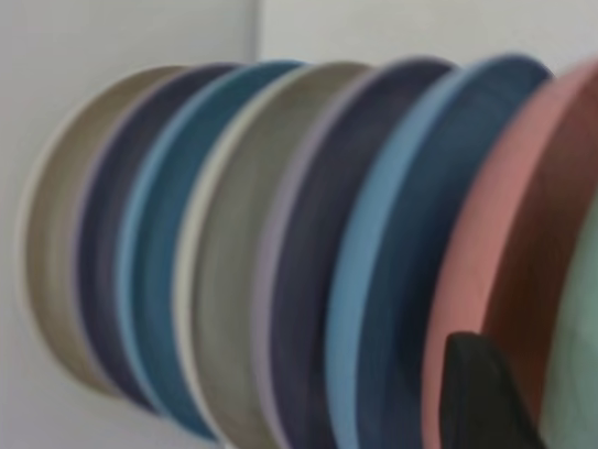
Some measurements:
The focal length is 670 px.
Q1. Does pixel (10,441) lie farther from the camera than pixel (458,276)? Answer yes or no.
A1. yes

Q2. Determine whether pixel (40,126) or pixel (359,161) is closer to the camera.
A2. pixel (359,161)

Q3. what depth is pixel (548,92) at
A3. 192 mm

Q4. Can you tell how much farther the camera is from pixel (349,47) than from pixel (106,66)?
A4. 59 mm

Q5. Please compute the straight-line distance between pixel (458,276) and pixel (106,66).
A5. 272 mm

